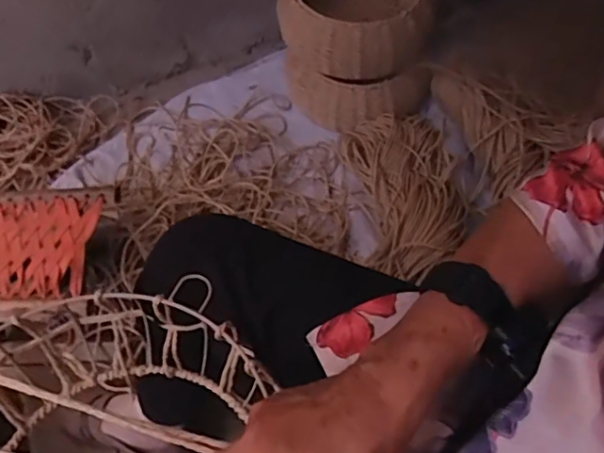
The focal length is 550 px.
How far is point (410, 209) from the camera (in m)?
0.964
